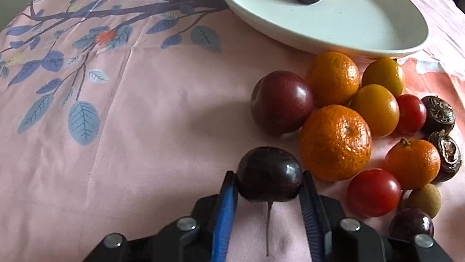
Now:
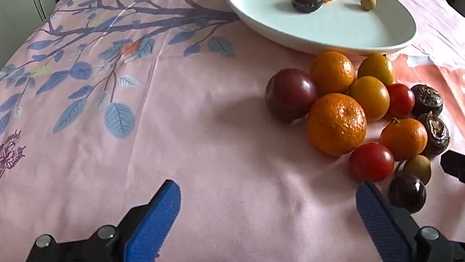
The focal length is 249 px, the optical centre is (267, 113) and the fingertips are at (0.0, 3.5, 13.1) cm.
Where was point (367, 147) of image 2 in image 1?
[371, 175]
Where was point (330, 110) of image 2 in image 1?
[329, 128]
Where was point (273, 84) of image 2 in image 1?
[262, 89]
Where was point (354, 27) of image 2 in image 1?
[359, 24]
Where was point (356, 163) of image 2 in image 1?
[356, 194]
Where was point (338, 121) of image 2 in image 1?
[339, 143]
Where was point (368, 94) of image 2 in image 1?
[375, 107]
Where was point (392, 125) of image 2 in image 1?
[401, 147]
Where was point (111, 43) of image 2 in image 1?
[87, 30]
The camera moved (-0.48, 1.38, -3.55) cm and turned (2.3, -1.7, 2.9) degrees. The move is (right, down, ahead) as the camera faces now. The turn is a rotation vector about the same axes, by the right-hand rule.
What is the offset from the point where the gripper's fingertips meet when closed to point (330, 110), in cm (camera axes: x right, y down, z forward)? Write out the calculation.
Same point in image 1: (329, 128)
Lens distortion: small
Corrected for the turn = (329, 128) rotated by (-2.3, 1.7, -2.9) degrees = (338, 135)
Disparity in y = 135 - 110 = 25 px
Pixels from centre = 135 - 113 = 22 px
Depth = (focal length * move down - pixels from centre * move ahead) / disparity = (249 * 1.38 - 22 * (-3.55)) / 25 = (343.62 - (-78.1)) / 25 = 421.72 / 25 = 16.9 cm
Right of the camera ~ 4.4 cm
Down from the camera ~ -0.3 cm
From the fingertips = (right, down, depth) - fingertips = (4.4, -0.3, 16.9) - (0.0, 3.5, 13.1) = (4.4, -3.8, 3.8) cm
Between the fingers? no
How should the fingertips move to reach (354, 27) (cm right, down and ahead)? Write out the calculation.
Same point in image 1: (359, 24)
Lens distortion: too large to triangulate
Depth by eye ~ 29.6 cm
Right of the camera ~ 11.3 cm
Down from the camera ~ -11.2 cm
From the fingertips = (right, down, depth) - fingertips = (11.3, -11.2, 29.6) - (0.0, 3.5, 13.1) = (11.3, -14.7, 16.5) cm
Between the fingers? no
